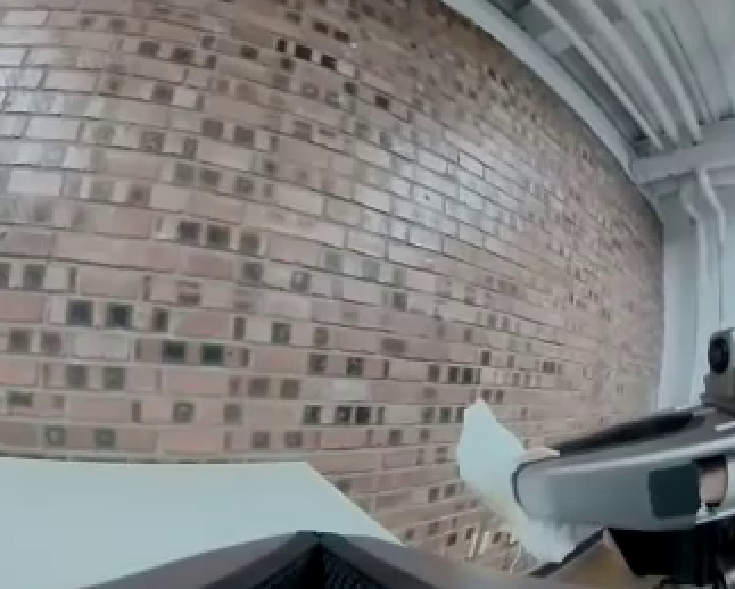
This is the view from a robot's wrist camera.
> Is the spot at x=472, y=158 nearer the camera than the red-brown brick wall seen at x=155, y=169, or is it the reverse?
The red-brown brick wall seen at x=155, y=169.
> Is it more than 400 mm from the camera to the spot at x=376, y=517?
Yes.
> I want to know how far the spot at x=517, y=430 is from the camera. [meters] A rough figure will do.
About 1.16 m.
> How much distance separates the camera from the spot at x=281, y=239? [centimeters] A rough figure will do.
About 74 cm.
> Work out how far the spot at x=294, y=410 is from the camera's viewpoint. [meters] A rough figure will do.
About 0.72 m.
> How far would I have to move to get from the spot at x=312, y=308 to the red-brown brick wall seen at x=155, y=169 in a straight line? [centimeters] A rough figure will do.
About 44 cm.
